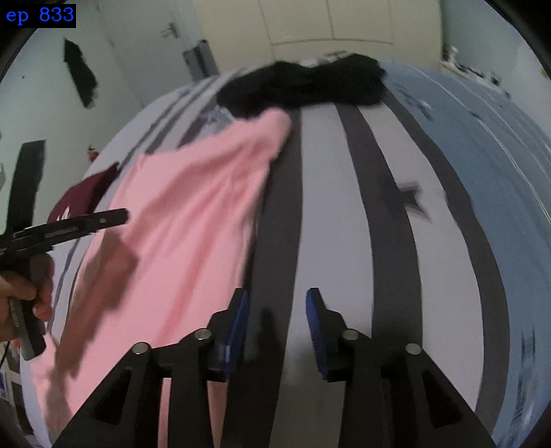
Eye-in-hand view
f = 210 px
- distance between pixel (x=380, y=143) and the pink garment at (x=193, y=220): 24.3 centimetres
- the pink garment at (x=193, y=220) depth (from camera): 21.0 centimetres
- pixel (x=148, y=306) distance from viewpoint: 16.6 centimetres
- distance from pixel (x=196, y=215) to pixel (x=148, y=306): 10.4 centimetres
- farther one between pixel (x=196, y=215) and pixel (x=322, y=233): pixel (x=196, y=215)
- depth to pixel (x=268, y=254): 17.7 centimetres
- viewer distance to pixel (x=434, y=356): 10.2 centimetres
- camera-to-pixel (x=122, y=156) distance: 42.2 centimetres
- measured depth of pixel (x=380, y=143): 23.1 centimetres
